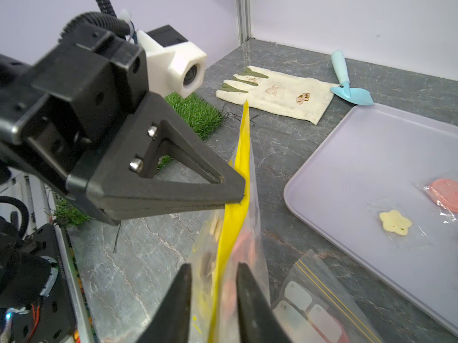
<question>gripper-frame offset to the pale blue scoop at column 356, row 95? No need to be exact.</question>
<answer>It's 29 cm right, 3 cm up and 34 cm forward in the gripper's frame.</answer>
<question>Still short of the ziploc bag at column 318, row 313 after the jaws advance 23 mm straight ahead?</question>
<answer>yes</answer>
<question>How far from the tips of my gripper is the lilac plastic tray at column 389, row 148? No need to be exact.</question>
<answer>Roughly 37 cm.</answer>
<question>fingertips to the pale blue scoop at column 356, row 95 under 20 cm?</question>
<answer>no</answer>
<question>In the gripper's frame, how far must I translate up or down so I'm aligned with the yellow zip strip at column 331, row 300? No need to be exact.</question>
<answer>Move 14 cm down.</answer>
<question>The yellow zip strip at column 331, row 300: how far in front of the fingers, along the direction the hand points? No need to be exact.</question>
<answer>About 7 cm along the axis.</answer>
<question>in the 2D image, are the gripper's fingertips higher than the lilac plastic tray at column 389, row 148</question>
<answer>No.</answer>
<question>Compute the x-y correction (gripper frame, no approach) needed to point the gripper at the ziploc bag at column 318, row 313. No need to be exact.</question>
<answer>In the end effector's frame, pointing the fingers straight at the ziploc bag at column 318, row 313 calls for a shift of 10 cm right and 12 cm down.</answer>
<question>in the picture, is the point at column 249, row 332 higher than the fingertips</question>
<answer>No.</answer>
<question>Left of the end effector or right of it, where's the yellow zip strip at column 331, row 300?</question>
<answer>Right, as far as I can tell.</answer>
